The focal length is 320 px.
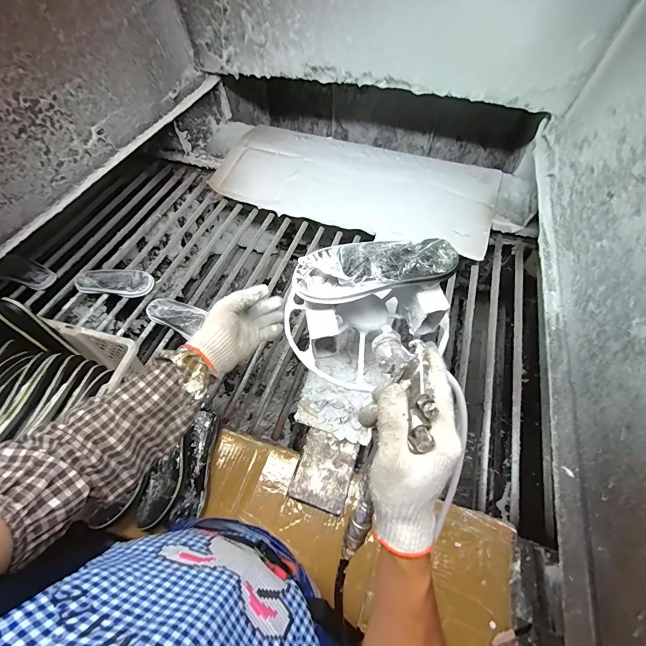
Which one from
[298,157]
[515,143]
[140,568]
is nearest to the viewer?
[140,568]

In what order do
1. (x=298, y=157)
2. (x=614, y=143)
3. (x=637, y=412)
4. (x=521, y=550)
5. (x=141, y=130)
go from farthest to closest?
(x=298, y=157)
(x=141, y=130)
(x=614, y=143)
(x=521, y=550)
(x=637, y=412)

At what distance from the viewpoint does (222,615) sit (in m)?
0.270

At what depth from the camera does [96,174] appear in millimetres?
941

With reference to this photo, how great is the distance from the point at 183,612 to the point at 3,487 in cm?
19.8

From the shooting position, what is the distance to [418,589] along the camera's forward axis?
27.3 centimetres

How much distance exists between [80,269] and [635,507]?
54.81 inches

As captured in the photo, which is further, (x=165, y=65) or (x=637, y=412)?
(x=165, y=65)

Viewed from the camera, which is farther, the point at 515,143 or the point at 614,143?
the point at 515,143

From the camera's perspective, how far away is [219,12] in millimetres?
1052

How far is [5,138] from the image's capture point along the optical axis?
742 mm

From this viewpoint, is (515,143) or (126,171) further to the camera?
(515,143)

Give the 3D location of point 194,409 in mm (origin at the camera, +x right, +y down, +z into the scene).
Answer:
(-174, 117, 434)

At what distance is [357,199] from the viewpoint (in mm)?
1118

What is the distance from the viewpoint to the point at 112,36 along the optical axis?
943 millimetres

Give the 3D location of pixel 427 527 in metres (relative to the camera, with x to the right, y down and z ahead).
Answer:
(0.093, 0.180, 0.282)

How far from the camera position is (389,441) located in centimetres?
26.9

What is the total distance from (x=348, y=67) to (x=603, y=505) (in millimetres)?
1321

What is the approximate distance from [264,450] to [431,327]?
1.426ft

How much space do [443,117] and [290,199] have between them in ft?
3.118

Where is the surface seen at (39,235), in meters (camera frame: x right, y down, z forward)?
(-1.037, -0.318, 1.169)

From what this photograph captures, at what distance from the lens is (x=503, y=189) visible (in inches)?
44.48

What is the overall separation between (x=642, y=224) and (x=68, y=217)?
161.6 cm
